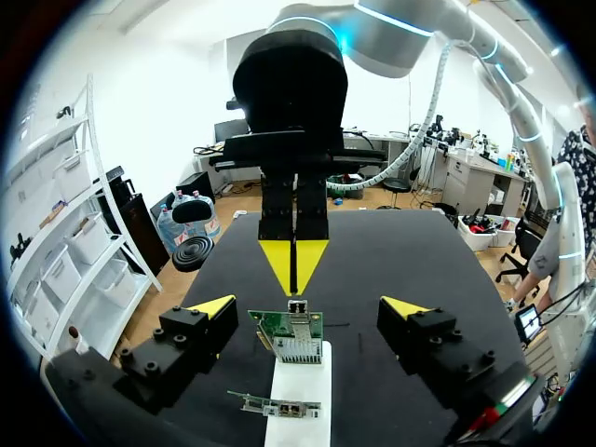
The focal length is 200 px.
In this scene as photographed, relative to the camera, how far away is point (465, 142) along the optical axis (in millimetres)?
1459

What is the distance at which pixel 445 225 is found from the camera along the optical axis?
1.581 ft

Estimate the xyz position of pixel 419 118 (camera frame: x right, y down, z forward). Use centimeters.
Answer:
(168.2, -162.7, 223.7)

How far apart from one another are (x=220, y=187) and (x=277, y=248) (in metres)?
3.25

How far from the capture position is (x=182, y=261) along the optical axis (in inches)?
39.52

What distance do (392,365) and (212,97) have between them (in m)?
3.59

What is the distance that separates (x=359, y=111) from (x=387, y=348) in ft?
9.25

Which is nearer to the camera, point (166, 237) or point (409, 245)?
point (409, 245)

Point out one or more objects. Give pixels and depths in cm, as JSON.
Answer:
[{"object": "green card", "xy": [290, 340], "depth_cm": 17.8}, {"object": "small silver module", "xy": [298, 305], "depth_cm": 14.7}]

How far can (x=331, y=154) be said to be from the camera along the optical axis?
138 millimetres

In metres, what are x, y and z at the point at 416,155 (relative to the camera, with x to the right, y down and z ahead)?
(1.404, -0.928, 2.097)

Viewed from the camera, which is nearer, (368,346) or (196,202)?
(368,346)

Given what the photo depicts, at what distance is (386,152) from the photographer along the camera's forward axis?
2.28 m

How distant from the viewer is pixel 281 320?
16.1cm

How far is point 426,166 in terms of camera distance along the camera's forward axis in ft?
7.25

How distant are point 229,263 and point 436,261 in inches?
18.94

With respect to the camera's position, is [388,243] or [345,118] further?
[345,118]

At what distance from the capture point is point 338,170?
0.15 metres
